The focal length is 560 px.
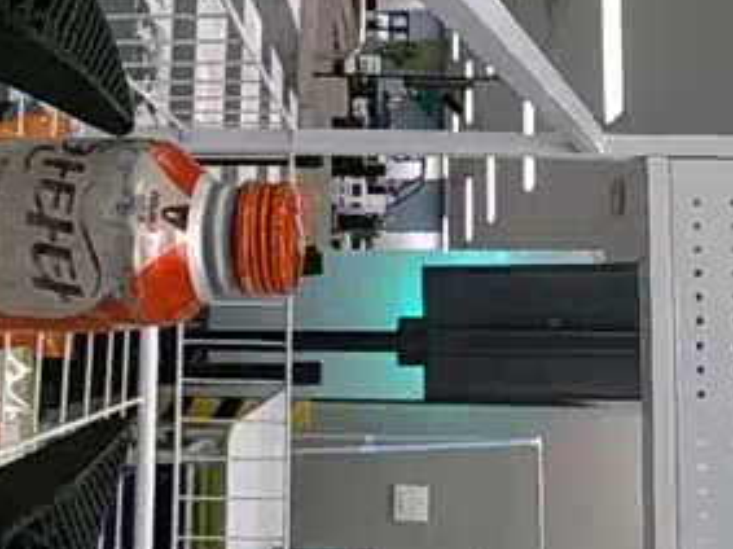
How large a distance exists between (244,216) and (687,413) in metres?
0.338

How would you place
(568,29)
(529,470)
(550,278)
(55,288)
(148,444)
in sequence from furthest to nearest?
(568,29) > (529,470) > (550,278) > (148,444) > (55,288)

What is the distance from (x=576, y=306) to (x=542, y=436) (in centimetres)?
83.6

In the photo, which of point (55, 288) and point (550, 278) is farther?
point (550, 278)

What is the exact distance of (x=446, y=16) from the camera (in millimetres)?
211

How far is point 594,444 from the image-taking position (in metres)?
1.978

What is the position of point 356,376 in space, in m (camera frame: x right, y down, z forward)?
(-0.039, 0.374, 2.050)

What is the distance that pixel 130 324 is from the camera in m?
0.171

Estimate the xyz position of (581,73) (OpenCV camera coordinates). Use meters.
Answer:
(1.649, -1.543, 4.325)

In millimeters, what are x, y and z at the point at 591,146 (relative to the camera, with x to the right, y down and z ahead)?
(145, -83, 364)

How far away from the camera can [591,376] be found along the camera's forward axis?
1325mm

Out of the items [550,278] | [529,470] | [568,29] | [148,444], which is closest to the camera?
[148,444]

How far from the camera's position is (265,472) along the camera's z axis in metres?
1.258

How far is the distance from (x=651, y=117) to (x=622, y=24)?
861 mm

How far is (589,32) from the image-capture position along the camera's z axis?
4268mm

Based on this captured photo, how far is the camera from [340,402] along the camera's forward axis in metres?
2.012

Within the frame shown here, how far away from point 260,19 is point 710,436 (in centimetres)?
461.1

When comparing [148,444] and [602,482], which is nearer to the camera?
[148,444]

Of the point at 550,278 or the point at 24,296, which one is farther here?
the point at 550,278

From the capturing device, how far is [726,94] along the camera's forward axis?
266.4 centimetres

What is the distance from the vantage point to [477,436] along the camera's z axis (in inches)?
78.07

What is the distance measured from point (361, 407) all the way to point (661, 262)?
5.721 feet

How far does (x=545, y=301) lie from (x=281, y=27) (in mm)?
4609
